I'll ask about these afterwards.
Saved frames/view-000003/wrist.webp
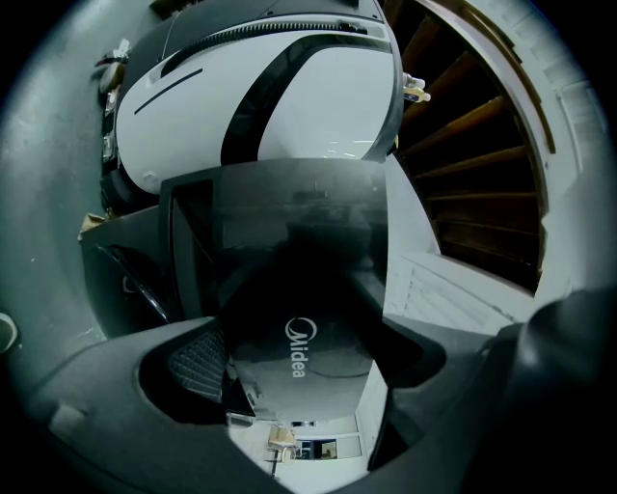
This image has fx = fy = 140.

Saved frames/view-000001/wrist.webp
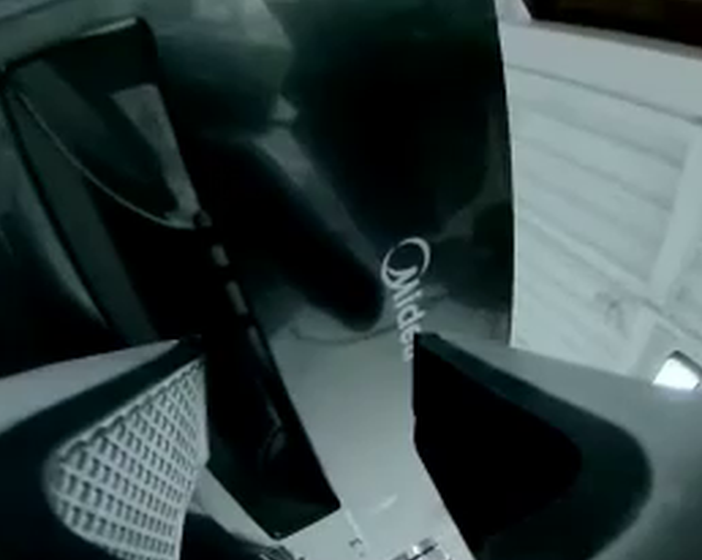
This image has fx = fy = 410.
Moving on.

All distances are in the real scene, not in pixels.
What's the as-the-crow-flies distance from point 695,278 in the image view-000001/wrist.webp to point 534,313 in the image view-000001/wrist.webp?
Somewhere around 153.7 centimeters.

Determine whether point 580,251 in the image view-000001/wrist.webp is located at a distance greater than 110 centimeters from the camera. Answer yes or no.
yes

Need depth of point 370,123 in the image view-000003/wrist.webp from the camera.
The depth is 25.3 centimeters.

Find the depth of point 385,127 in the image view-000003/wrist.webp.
I'd estimate 26.1 centimeters.

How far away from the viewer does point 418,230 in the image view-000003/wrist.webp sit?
Roughly 154.3 centimeters.

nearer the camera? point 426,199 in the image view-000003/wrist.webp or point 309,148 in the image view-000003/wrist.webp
It's point 309,148 in the image view-000003/wrist.webp.

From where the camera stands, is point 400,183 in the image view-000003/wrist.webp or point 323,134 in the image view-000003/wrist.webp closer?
Point 323,134 in the image view-000003/wrist.webp, I think.

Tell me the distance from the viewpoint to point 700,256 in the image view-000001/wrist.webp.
It's roughly 180.3 centimeters from the lens.

